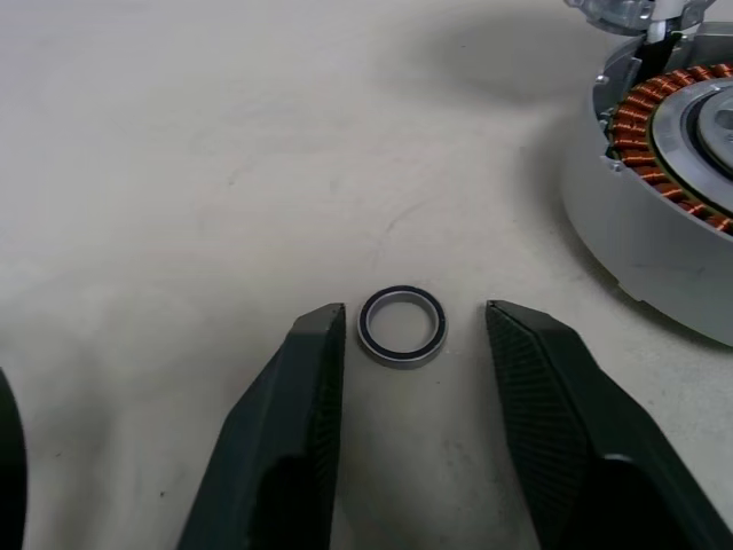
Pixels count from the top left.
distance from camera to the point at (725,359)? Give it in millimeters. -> approx. 91 millimeters
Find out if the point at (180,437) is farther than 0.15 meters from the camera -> nope
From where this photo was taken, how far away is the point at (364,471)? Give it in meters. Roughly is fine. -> approx. 0.08 meters
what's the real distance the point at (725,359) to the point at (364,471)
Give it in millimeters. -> approx. 77 millimeters
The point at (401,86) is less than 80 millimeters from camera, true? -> nope
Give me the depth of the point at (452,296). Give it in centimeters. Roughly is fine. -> approx. 10 centimeters
